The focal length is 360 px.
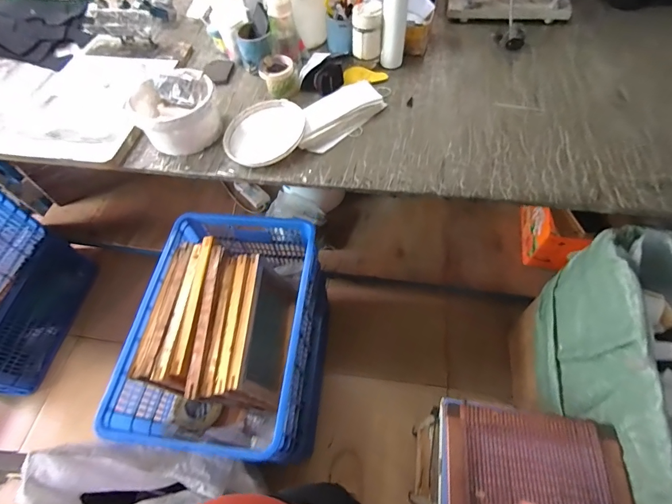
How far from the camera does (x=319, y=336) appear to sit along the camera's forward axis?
1.156 meters

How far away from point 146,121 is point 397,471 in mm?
1332

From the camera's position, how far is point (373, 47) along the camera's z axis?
1.021m

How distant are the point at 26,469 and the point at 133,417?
21.1 centimetres

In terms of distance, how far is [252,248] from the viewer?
46.32 inches

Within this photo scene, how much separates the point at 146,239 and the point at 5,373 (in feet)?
2.113

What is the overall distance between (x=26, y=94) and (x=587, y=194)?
1517mm

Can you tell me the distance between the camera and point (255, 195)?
1.562 metres

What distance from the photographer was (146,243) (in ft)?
4.942

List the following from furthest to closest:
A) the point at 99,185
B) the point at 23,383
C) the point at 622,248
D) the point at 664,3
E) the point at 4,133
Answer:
the point at 99,185 > the point at 23,383 > the point at 664,3 > the point at 4,133 > the point at 622,248

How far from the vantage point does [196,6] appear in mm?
1310

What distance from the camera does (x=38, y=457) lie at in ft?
2.318

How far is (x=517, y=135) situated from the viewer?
898mm

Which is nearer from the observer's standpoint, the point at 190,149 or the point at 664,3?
the point at 190,149

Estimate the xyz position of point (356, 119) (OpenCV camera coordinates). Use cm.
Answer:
(5.3, -34.6, 94.1)

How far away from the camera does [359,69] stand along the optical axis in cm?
108.4

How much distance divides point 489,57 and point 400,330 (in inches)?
38.34

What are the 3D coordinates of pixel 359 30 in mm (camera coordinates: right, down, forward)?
(64, -606, 987)

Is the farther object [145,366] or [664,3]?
[664,3]

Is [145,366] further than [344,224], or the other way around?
[344,224]

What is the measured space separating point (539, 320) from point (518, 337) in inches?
9.61

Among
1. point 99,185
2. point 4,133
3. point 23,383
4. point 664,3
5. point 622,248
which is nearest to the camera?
point 622,248

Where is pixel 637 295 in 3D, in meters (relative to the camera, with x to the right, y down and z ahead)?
(0.623, 0.090, 0.746)
